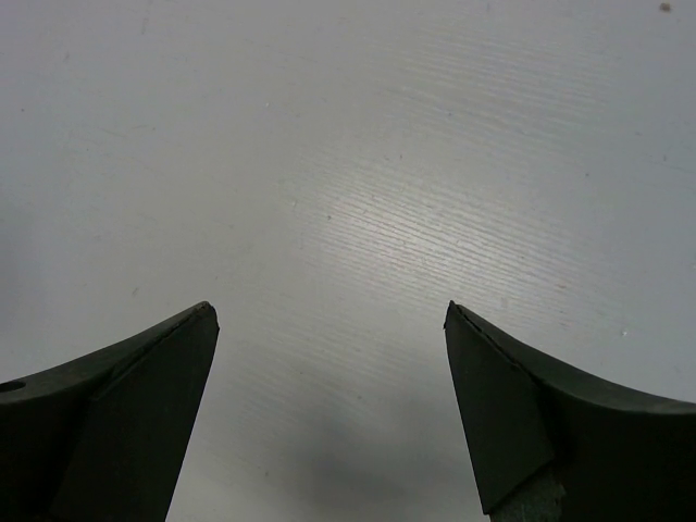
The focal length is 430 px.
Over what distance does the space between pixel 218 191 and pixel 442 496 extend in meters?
0.230

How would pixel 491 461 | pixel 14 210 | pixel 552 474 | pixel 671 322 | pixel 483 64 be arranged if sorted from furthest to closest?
1. pixel 14 210
2. pixel 483 64
3. pixel 671 322
4. pixel 491 461
5. pixel 552 474

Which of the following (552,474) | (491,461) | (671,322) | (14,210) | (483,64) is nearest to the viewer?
(552,474)

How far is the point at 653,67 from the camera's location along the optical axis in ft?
0.821

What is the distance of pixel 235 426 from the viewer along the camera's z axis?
0.848ft

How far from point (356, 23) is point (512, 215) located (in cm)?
16.5

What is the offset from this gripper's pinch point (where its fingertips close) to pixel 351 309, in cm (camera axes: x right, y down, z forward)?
(0.8, 0.9, 10.8)

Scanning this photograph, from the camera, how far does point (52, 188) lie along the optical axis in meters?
0.303

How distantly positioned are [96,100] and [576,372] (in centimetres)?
35.0

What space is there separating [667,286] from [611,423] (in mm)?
226

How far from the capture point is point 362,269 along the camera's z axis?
260 millimetres

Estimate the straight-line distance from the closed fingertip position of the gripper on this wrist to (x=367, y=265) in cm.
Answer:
11.4

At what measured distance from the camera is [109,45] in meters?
0.312

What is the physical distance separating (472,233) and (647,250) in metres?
0.096

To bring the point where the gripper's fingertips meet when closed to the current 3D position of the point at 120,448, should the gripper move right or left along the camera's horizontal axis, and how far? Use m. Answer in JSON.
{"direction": "left", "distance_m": 0.041}

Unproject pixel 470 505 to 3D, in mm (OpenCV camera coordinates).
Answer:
(67, 131, 233)

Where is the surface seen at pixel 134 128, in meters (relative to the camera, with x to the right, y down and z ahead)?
(-0.151, -0.098, 0.299)

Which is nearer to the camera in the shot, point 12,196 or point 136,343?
point 136,343

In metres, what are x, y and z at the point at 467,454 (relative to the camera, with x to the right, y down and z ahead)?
(0.066, 0.104, 0.237)

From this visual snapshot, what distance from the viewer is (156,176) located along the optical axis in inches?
11.45

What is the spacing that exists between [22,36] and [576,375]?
432mm

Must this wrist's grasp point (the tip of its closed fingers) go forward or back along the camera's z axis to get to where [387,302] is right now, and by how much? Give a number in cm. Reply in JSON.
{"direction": "forward", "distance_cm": 10.6}

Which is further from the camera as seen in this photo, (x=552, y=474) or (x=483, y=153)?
(x=483, y=153)

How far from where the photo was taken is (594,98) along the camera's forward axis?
25.3cm

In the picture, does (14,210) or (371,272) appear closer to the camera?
(371,272)

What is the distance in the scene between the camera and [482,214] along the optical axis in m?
0.254

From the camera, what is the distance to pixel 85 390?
7.7 centimetres
